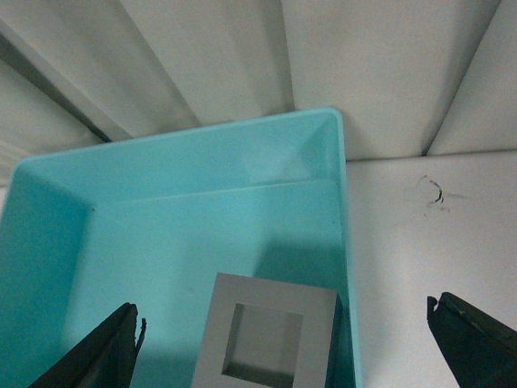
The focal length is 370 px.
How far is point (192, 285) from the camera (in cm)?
37.0
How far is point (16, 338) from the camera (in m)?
0.341
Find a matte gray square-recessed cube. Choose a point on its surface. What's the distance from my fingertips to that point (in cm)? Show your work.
Where the fingertips would meet: at (269, 305), depth ≈ 10.0 cm
Matte gray square-recessed cube: at (263, 361), depth ≈ 25.4 cm
Ahead = object depth - fingertip depth = 25.4 - 10.0 = 15.4 cm
Right of the fingertips ≈ 0.8 cm
Down from the fingertips ≈ 7.3 cm
Distance = sqrt(ahead^2 + right^2 + down^2) = sqrt(15.4^2 + 0.8^2 + 7.3^2) = 17.1 cm
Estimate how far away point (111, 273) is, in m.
0.406
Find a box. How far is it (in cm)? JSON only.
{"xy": [136, 221], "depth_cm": 42.0}
